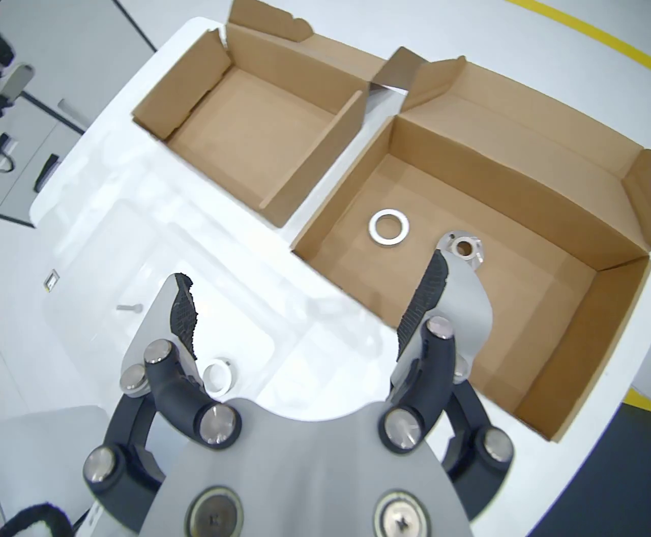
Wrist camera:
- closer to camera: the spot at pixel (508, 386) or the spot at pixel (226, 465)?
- The spot at pixel (226, 465).
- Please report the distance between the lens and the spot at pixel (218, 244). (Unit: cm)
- Around 38.4 cm.
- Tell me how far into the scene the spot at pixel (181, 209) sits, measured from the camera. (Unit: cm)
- Around 41.2 cm.
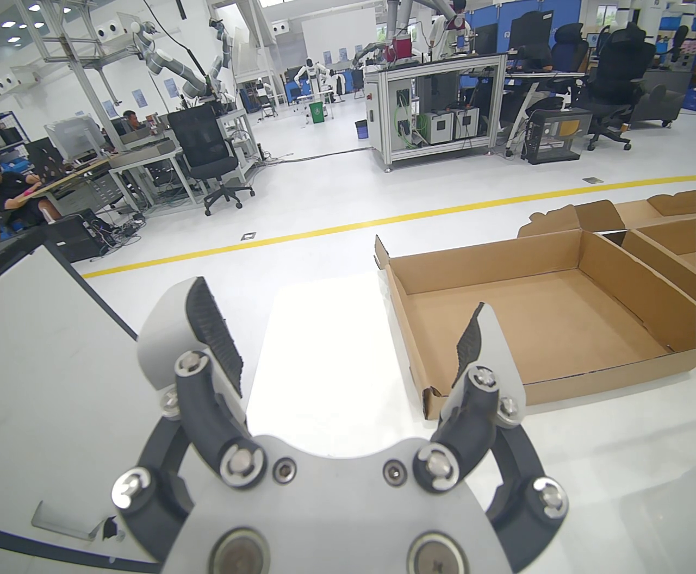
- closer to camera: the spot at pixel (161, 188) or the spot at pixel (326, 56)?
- The spot at pixel (161, 188).
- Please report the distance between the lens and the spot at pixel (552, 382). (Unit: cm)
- Around 23.2 cm.
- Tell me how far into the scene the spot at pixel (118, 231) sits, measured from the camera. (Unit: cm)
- Around 297.4 cm.
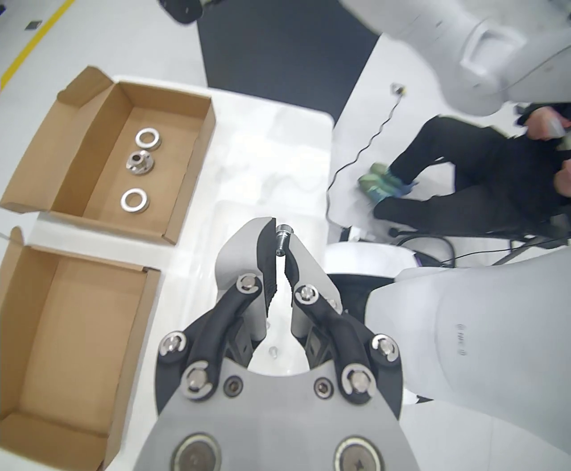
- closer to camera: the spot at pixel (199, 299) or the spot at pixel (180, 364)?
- The spot at pixel (180, 364).
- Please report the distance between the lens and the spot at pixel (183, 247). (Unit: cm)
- Around 42.7 cm.
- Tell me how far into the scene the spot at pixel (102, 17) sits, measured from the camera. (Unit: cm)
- Around 156.8 cm.
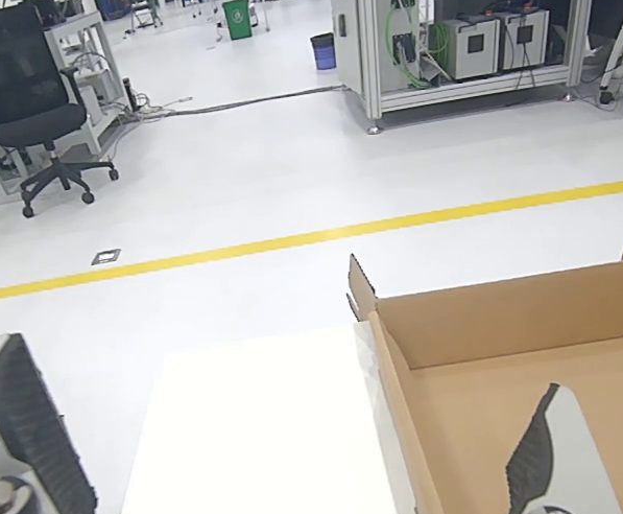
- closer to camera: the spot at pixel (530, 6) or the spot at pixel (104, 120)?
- The spot at pixel (530, 6).
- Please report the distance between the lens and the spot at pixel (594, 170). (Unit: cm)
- Around 242.6 cm.
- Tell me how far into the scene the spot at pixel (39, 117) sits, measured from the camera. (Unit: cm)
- Around 296.1 cm.
